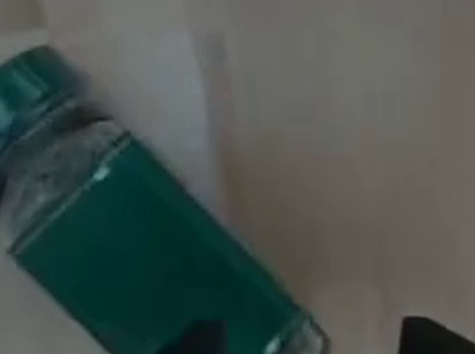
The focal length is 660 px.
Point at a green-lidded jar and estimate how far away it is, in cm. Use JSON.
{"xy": [119, 241], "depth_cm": 15.0}
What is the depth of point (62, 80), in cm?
15.9
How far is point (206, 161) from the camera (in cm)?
20.0
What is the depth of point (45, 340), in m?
0.203
